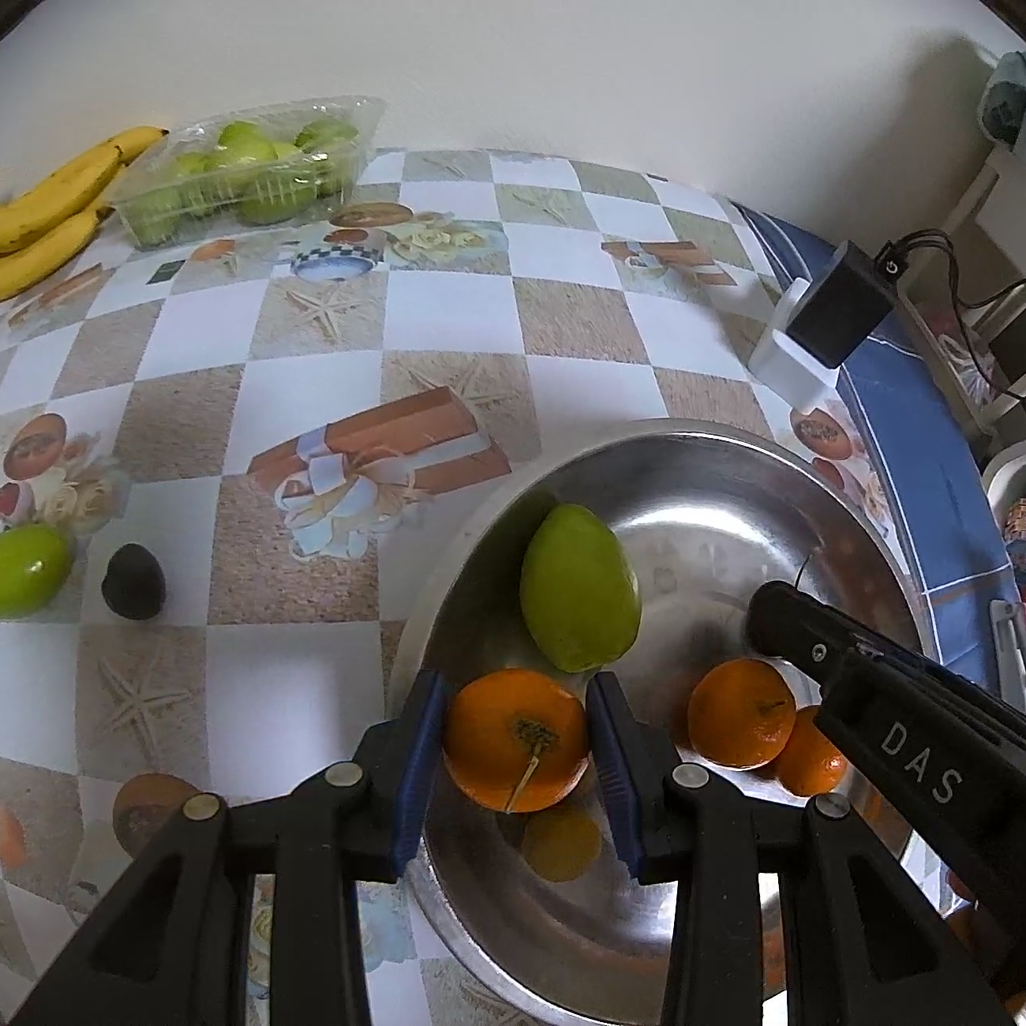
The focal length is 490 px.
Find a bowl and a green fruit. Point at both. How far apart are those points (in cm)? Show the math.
Bowl: at (714, 511), depth ≈ 19.3 cm
Green fruit: at (578, 586), depth ≈ 14.5 cm
Difference across the image ≈ 7.2 cm
Depth difference = 19.3 - 14.5 = 4.8 cm
Distance = √(difference across the image² + depth difference²) = √(7.2² + 4.8²) = 8.7 cm
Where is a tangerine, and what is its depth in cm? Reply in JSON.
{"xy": [740, 714], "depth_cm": 13.8}
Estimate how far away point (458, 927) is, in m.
0.10
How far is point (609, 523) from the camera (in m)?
0.18
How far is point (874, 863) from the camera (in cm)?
4.7
